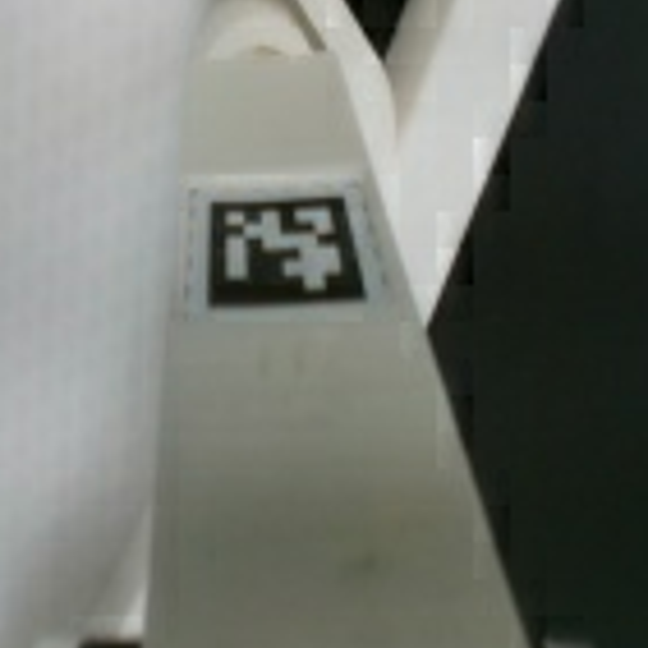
What depth does the camera see the spot at column 103, row 356 at? Use meters. Leave out the unit.
Answer: 0.195
How far away from the viewer does the spot at column 425, row 11 sit? Use meters. Leave out the unit.
Answer: 0.174
How distant is the spot at column 108, row 599 from the spot at column 425, row 11? Use meters. Leave out the unit.
Answer: 0.127
How far do you reckon the spot at column 544, row 153 is from the spot at column 103, row 356? Use meters. Leave out the unit.
Answer: 0.124
What's the 3D distance the spot at column 494, row 172 to the spot at column 57, row 553? Use meters. Leave out the unit.
Answer: 0.137
Compute the depth of the spot at column 117, row 204 in camera coordinates. Use meters. Leave out the unit.
Answer: 0.187
please estimate depth for the spot at column 108, row 599
Use meters. Leave out the unit.
Answer: 0.207
Checking: how far is the spot at column 544, row 153 from my camera right now? Use meters. Leave out the unit.
Answer: 0.203
